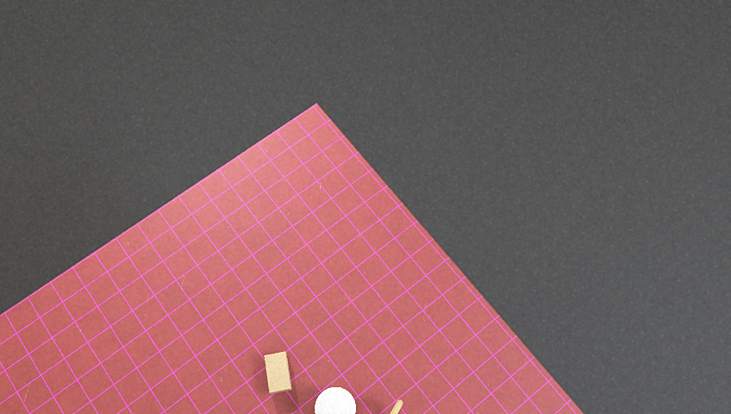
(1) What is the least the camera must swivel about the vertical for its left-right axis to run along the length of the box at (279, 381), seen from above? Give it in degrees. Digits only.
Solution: 79
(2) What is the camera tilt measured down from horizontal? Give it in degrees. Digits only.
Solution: 69
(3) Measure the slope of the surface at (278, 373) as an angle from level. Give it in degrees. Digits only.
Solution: 0
